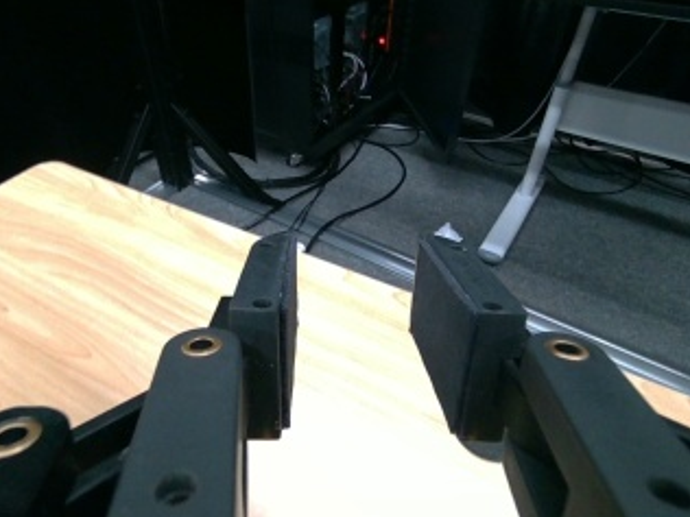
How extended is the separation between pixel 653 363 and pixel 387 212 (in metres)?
0.805

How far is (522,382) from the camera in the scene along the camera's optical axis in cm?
7.1

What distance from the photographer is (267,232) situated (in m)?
1.447

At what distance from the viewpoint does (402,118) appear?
6.672ft

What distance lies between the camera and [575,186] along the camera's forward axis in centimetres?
167.9

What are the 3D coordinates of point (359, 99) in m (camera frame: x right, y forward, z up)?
(0.051, 1.804, 0.606)

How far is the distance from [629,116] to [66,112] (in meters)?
1.529

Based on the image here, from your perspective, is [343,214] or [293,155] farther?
[293,155]

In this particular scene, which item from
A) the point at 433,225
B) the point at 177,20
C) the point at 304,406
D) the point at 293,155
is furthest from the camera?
the point at 293,155

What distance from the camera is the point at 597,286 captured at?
131.6 centimetres

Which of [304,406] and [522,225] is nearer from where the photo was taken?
[304,406]

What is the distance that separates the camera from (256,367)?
2.97 inches

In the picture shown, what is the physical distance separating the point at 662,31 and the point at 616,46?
11.4 centimetres

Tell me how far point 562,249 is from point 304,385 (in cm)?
128.7

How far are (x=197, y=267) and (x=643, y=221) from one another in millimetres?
1556

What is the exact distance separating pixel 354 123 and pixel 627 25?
0.890 meters

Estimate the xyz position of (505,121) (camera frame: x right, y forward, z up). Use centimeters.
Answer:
(61.8, 187.0, 53.4)

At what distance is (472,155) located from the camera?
1.821m

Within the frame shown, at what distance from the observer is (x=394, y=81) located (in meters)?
1.901

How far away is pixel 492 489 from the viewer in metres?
0.283

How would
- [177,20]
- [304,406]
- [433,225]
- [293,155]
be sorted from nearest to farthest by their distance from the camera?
[304,406]
[177,20]
[433,225]
[293,155]

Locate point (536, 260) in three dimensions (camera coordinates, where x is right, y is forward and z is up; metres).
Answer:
(0.543, 1.386, -0.006)

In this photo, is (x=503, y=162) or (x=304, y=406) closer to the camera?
(x=304, y=406)
